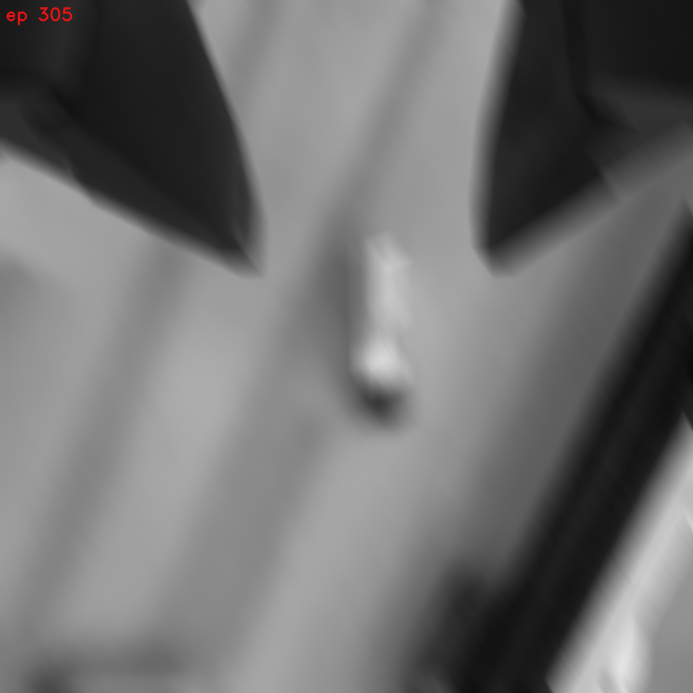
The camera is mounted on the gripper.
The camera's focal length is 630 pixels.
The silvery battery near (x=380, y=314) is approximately 0.6 inches in width.
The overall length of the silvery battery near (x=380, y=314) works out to 2.0 inches.
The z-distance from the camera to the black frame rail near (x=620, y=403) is 6.7 inches.
